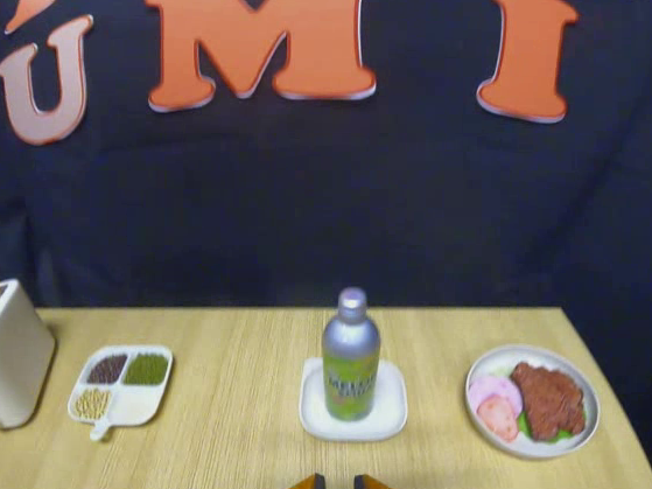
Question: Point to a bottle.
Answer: (351, 355)

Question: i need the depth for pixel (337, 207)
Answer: ~61.1 centimeters.

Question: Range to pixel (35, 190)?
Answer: ~65.3 centimeters.

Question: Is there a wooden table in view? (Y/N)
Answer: Y.

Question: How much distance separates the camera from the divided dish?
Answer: ~45.1 centimeters.

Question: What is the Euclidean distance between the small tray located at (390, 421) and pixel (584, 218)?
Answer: ~50.4 centimeters.

